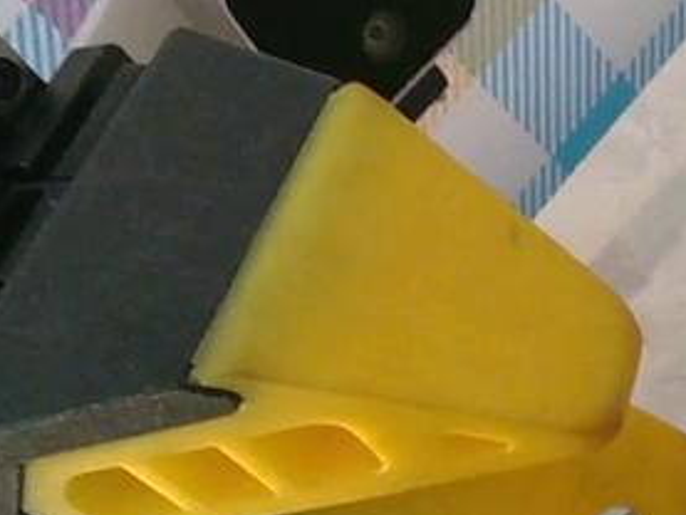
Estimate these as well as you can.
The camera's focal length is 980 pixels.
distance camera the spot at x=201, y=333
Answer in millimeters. 84 mm from the camera.
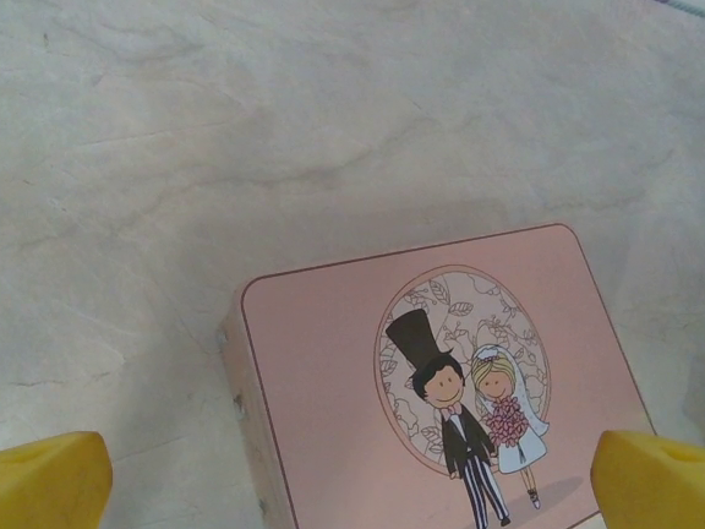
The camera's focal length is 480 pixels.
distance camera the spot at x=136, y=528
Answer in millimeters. 258 mm from the camera.
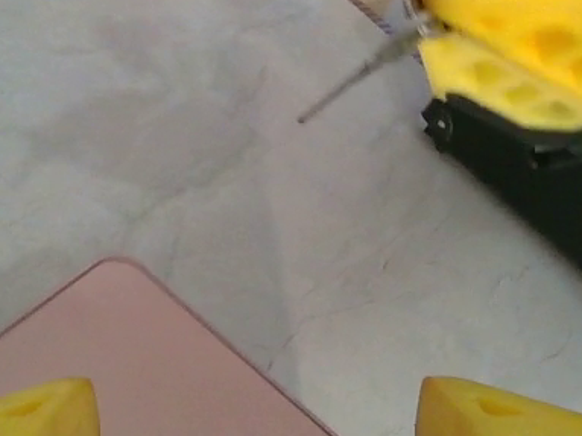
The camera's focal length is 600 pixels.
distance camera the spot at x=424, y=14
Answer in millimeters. 122 mm from the camera.
